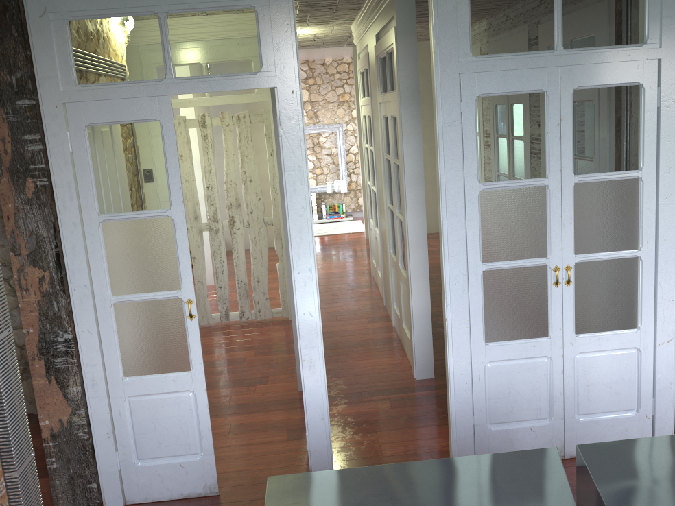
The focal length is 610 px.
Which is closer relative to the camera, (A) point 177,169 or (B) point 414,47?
(A) point 177,169

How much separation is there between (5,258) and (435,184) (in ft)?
21.8

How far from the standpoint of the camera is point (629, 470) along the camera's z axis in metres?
2.28

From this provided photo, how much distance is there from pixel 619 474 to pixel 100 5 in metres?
2.98

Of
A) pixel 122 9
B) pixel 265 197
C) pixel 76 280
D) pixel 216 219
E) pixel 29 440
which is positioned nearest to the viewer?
pixel 29 440

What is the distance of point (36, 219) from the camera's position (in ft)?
10.1

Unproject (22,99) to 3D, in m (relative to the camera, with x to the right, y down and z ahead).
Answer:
(-1.53, -0.75, 2.93)

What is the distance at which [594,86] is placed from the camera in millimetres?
3056

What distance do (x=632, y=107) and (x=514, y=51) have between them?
699mm

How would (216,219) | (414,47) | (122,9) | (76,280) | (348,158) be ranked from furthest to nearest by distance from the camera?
(348,158), (216,219), (414,47), (76,280), (122,9)

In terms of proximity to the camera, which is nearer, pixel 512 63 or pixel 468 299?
pixel 512 63

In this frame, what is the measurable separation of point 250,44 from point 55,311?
66.8 inches

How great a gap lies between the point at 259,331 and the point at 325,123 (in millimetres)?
6214

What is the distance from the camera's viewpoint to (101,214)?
3078 millimetres

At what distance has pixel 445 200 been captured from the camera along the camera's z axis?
314 cm

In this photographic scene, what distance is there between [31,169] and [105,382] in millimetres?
1169

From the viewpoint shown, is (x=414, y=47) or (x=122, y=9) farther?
(x=414, y=47)

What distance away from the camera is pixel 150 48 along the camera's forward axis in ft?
9.54

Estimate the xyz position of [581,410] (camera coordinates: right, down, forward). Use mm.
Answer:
(1373, 884, 3467)

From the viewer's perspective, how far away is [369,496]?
7.41 ft

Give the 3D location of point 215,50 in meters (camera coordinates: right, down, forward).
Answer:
(-0.60, -0.99, 2.92)

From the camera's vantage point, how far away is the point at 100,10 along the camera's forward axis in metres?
2.84

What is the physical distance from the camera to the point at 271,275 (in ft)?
26.0
